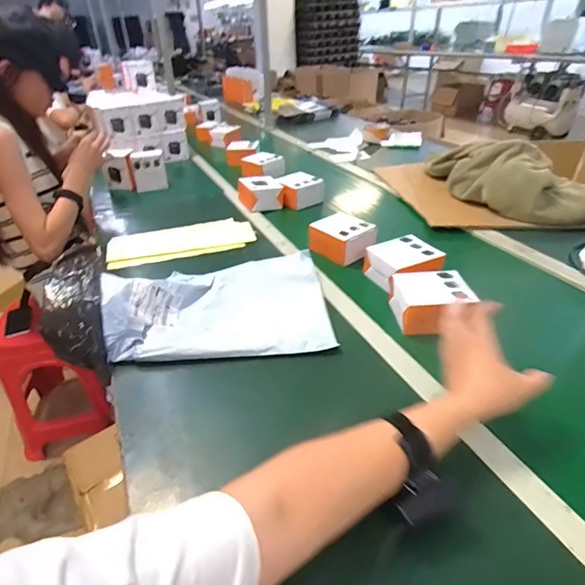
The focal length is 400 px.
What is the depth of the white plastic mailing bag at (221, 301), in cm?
71.3
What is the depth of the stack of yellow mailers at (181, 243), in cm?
100.0
